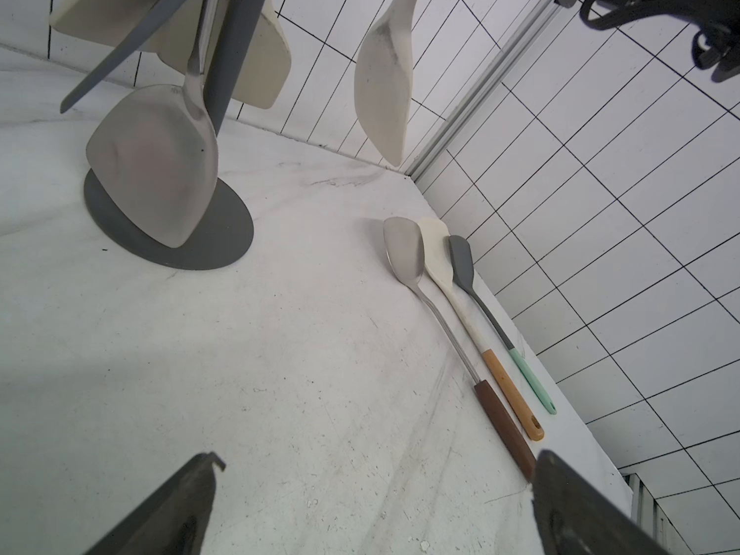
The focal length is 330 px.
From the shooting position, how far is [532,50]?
664 millimetres

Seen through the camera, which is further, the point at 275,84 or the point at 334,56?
the point at 334,56

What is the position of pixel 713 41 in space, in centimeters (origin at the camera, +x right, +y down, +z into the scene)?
(16.4, -10.7, 16.4)

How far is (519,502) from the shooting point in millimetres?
365

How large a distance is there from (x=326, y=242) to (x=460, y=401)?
24.6 centimetres

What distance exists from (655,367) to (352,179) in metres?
0.58

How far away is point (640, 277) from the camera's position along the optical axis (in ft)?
1.85

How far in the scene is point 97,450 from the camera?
0.18 m

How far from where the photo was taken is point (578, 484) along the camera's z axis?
7.4cm

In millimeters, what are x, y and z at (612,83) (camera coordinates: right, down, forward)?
(413, -311, 582)

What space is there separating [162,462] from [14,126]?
274 mm

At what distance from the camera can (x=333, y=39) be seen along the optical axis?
0.49 metres

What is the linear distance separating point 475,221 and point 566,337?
0.929 feet

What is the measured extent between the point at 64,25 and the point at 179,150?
98 mm

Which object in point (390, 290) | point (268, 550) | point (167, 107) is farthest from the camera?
point (390, 290)

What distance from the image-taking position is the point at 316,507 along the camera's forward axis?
0.23 metres

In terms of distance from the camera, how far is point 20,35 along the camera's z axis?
1.045 ft

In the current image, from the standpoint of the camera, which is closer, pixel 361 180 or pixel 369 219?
pixel 369 219

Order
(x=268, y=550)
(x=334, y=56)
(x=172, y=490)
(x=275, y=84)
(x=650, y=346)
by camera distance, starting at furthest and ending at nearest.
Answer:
1. (x=650, y=346)
2. (x=334, y=56)
3. (x=275, y=84)
4. (x=268, y=550)
5. (x=172, y=490)

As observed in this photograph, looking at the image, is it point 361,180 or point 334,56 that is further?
point 361,180

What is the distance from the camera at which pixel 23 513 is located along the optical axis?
14.9cm

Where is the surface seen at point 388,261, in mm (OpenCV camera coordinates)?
(26, -20, 465)

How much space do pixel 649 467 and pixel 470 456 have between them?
1.378ft
